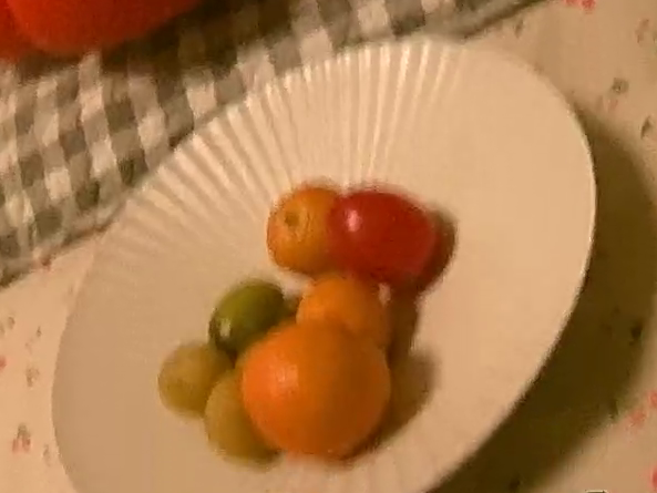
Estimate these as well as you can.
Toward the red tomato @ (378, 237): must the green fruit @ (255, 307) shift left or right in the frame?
right
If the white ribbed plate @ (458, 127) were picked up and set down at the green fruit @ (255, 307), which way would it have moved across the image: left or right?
left
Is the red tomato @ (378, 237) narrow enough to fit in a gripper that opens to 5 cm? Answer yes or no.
yes
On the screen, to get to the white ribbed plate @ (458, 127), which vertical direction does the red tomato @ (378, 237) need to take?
up
